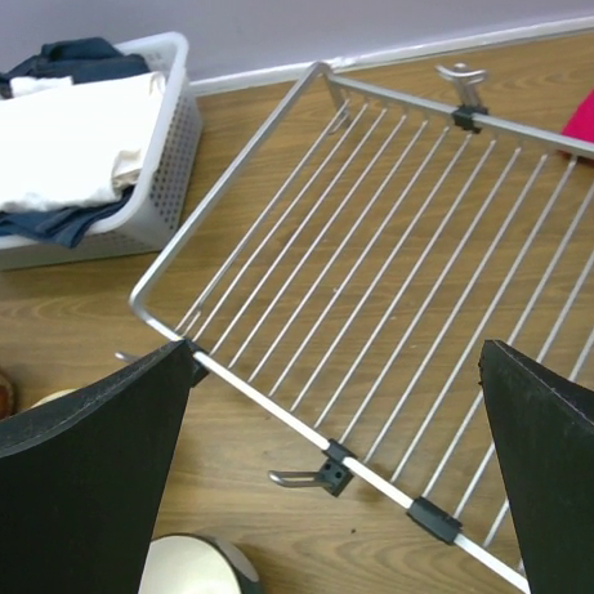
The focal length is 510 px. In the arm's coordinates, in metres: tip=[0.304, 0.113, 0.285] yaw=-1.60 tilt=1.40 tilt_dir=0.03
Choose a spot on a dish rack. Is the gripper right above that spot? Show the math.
Dish rack: pixel (432, 229)
Where the gripper would land: (453, 485)
Error right in the picture ≈ 0.004 m
Error up in the picture ≈ 0.225 m
Picture right, in the arm's axes = (cos(yaw), sin(yaw)) = (cos(-1.60), sin(-1.60)) = (-0.029, -1.000)
Picture up, in the arm's axes = (-sin(yaw), cos(yaw)) = (1.000, -0.029)
Move = error right × picture right + error up × picture up = 0.004 × (-0.029, -1.000) + 0.225 × (1.000, -0.029) = (0.225, -0.011) m
New position = tip + move = (0.304, 0.113) + (0.225, -0.011) = (0.529, 0.102) m
Length of the move = √(0.225² + (-0.011)²) = 0.225 m
Lined up (within 0.02 m)? 0.225 ≥ 0.02, so no
